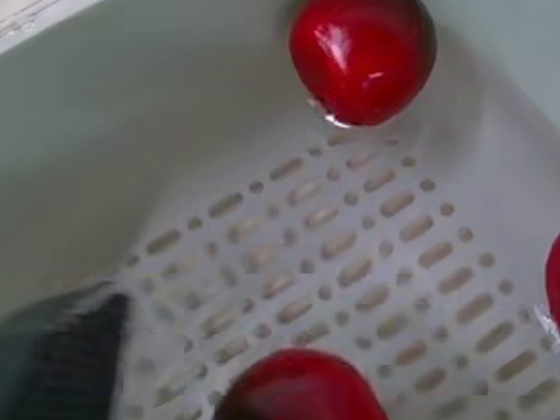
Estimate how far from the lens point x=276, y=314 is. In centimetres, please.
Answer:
17.9 centimetres.
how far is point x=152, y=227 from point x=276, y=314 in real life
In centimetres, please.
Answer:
3.9 centimetres or so.
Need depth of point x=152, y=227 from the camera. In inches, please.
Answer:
It's 7.4 inches away.
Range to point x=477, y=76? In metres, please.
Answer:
About 0.173 metres from the camera.
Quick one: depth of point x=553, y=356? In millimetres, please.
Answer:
About 169 millimetres.
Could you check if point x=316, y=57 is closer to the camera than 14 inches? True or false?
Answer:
true
